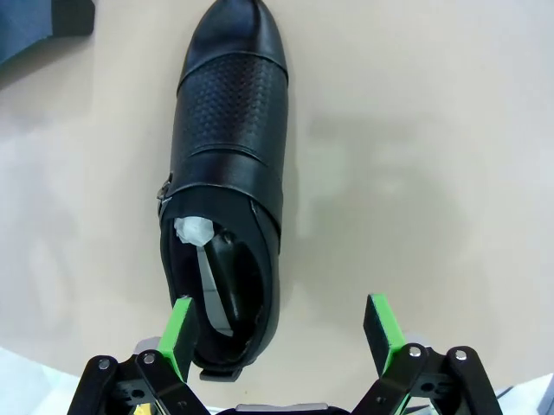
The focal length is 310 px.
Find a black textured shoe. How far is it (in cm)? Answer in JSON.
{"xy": [220, 198], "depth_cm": 16.0}
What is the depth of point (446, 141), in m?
0.221
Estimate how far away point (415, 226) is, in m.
0.237
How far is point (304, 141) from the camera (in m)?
0.236
